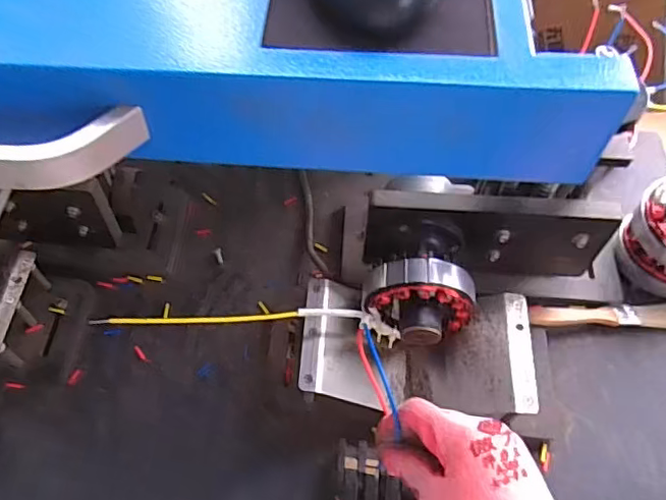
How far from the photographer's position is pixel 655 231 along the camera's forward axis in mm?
533

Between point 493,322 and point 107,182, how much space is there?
14.69 inches

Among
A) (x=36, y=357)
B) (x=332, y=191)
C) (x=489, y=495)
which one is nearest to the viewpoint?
(x=489, y=495)

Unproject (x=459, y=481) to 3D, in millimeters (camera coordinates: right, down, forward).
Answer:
(71, 134, 342)

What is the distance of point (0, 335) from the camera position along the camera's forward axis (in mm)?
454

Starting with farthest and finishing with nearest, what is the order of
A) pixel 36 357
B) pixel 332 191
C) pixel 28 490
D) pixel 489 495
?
1. pixel 332 191
2. pixel 36 357
3. pixel 28 490
4. pixel 489 495

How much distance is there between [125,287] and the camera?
1.831 ft

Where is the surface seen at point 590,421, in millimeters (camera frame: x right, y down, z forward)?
(212, 144, 510)

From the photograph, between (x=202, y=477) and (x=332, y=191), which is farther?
(x=332, y=191)

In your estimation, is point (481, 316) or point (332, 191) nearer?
point (481, 316)

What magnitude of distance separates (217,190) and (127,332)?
0.603ft

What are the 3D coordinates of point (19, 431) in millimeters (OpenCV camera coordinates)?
(-278, 160, 482)

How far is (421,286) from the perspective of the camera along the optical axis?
44.6 cm

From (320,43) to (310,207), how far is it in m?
0.405

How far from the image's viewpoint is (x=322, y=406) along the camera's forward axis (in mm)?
483

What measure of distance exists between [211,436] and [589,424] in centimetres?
31.9

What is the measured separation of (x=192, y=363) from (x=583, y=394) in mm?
343

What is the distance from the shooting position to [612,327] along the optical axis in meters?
0.550

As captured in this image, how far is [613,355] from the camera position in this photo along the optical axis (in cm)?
54.0

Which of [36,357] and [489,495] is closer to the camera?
[489,495]

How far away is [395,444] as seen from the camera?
389 millimetres

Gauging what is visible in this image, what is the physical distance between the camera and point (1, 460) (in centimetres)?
46.8

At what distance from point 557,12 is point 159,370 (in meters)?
1.140
